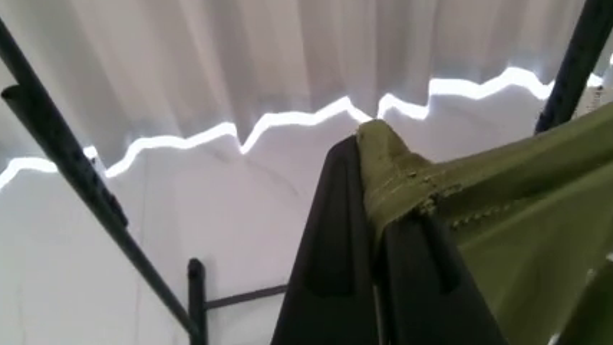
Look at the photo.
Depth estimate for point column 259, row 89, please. Approx. 4.7 ft
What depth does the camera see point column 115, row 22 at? Approx. 4.0 ft
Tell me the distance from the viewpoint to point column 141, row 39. Approx. 4.1 ft
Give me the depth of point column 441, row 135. Approx. 4.7 ft
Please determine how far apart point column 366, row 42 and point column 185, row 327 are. Approx. 2.9 ft
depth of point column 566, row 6 Approx. 4.5 ft
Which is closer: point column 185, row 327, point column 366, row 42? Point column 185, row 327
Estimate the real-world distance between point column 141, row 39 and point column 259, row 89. Approx. 1.2 ft
